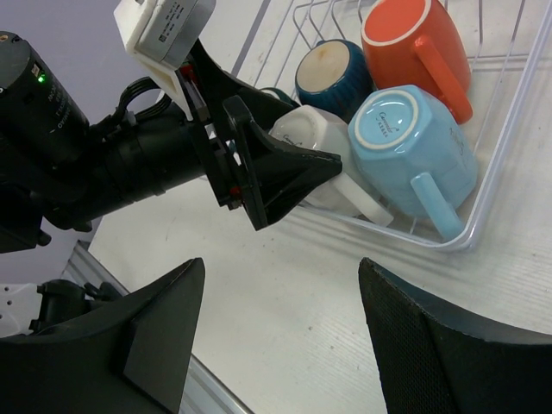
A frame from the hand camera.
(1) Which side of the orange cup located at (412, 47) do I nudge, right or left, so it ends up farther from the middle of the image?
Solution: left
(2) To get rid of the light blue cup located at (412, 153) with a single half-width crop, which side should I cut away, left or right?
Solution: right
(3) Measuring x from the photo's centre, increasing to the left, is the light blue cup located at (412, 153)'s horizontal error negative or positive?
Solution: negative
